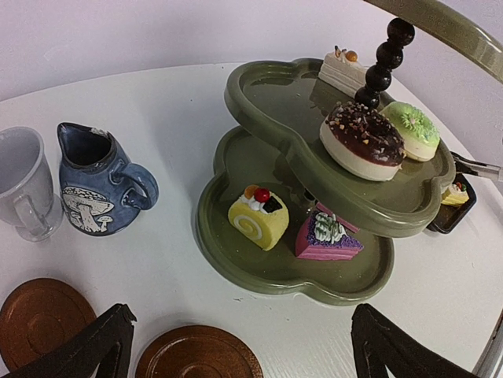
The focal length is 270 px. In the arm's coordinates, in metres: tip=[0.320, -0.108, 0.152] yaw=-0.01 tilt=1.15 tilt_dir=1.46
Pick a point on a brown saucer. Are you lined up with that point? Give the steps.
Brown saucer: pixel (196, 354)
Where the gripper would land, going straight down: (207, 350)
Gap right in the image ≈ -0.009 m
Gap up in the image ≈ -0.004 m
Image right, in the arm's axes = (cos(yaw), sin(yaw)) = (cos(-0.01), sin(-0.01)) = (1.000, -0.010)
Image up, in the arm's axes = (-sin(yaw), cos(yaw)) = (0.010, 1.000)
Move = gap right * image right + gap up * image up = -0.009 * (1.000, -0.010) + (-0.004) * (0.010, 1.000) = (-0.009, -0.004) m
Goal = tip + move = (0.320, -0.108) + (-0.009, -0.004) = (0.311, -0.112) m
Length of the move = sqrt((-0.009)^2 + (-0.004)^2) = 0.010 m
Lined up (within 0.02 m)? 0.010 < 0.02, so yes
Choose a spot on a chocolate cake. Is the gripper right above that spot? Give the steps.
Chocolate cake: pixel (361, 142)
Where the gripper would land, going straight down: (207, 350)
Gap right in the image ≈ 0.077 m
Gap up in the image ≈ 0.109 m
Image right, in the arm's axes = (cos(yaw), sin(yaw)) = (cos(-0.01), sin(-0.01)) = (1.000, -0.010)
Image up, in the arm's axes = (-sin(yaw), cos(yaw)) = (0.010, 1.000)
Move = gap right * image right + gap up * image up = 0.077 * (1.000, -0.010) + 0.109 * (0.010, 1.000) = (0.078, 0.108) m
Goal = tip + move = (0.320, -0.108) + (0.078, 0.108) = (0.398, 0.000) m
Length of the move = sqrt(0.078^2 + 0.108^2) = 0.133 m
Lined up (within 0.02 m)? 0.133 >= 0.02, so no
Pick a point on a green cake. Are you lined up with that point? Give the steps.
Green cake: pixel (413, 130)
Where the gripper would land, going straight down: (207, 350)
Gap right in the image ≈ 0.147 m
Gap up in the image ≈ 0.145 m
Image right, in the arm's axes = (cos(yaw), sin(yaw)) = (cos(-0.01), sin(-0.01)) = (1.000, -0.010)
Image up, in the arm's axes = (-sin(yaw), cos(yaw)) = (0.010, 1.000)
Move = gap right * image right + gap up * image up = 0.147 * (1.000, -0.010) + 0.145 * (0.010, 1.000) = (0.148, 0.144) m
Goal = tip + move = (0.320, -0.108) + (0.148, 0.144) = (0.468, 0.036) m
Length of the move = sqrt(0.148^2 + 0.144^2) = 0.206 m
Lined up (within 0.02 m)? 0.206 >= 0.02, so no
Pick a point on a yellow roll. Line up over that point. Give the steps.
Yellow roll: pixel (258, 216)
Where the gripper would land, going straight down: (207, 350)
Gap right in the image ≈ 0.036 m
Gap up in the image ≈ 0.119 m
Image right, in the arm's axes = (cos(yaw), sin(yaw)) = (cos(-0.01), sin(-0.01)) = (1.000, -0.010)
Image up, in the arm's axes = (-sin(yaw), cos(yaw)) = (0.010, 1.000)
Move = gap right * image right + gap up * image up = 0.036 * (1.000, -0.010) + 0.119 * (0.010, 1.000) = (0.037, 0.119) m
Goal = tip + move = (0.320, -0.108) + (0.037, 0.119) = (0.357, 0.011) m
Length of the move = sqrt(0.037^2 + 0.119^2) = 0.125 m
Already lined up (within 0.02 m)? 0.125 >= 0.02, so no
